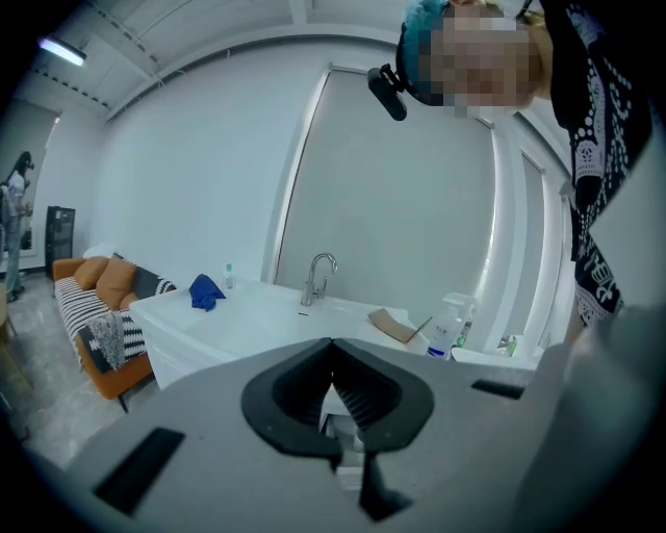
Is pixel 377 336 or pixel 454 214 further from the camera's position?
pixel 454 214

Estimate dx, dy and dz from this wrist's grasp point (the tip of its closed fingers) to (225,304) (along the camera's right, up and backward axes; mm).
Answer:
(-431, -112, -441)

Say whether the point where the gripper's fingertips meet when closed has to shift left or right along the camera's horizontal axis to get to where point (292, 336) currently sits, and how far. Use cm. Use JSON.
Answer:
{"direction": "left", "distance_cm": 13.3}

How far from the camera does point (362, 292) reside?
0.955 meters

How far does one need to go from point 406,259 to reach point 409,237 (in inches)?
5.53

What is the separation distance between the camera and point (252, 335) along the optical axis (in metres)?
0.428

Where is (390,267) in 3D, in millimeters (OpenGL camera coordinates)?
(375, -22, -942)

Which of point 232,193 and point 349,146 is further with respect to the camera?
point 349,146

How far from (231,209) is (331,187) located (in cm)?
58.6

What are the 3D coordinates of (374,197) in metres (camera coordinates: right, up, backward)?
(0.265, 0.406, -0.900)

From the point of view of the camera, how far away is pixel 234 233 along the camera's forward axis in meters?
0.750

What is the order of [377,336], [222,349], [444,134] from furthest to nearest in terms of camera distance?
[444,134] → [377,336] → [222,349]

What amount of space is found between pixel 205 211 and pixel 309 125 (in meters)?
0.868

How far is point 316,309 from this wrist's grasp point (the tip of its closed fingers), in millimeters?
614

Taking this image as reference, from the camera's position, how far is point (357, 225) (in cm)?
91.7

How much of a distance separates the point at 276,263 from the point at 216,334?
1.932 feet

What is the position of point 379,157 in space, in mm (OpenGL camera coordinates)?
(313, 683, -875)

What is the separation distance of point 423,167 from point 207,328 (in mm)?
1404

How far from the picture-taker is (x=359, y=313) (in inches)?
28.39

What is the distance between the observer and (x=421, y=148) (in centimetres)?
86.3

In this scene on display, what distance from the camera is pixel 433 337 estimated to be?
36.7cm

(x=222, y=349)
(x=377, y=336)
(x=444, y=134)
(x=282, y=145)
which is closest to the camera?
(x=222, y=349)

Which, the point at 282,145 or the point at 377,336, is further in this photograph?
the point at 282,145

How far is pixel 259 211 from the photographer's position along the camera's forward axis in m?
0.740

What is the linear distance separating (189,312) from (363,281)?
0.867m

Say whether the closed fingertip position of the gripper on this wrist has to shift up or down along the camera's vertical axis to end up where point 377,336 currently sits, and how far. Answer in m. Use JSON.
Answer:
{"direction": "down", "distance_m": 0.232}

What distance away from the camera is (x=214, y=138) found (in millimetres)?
703
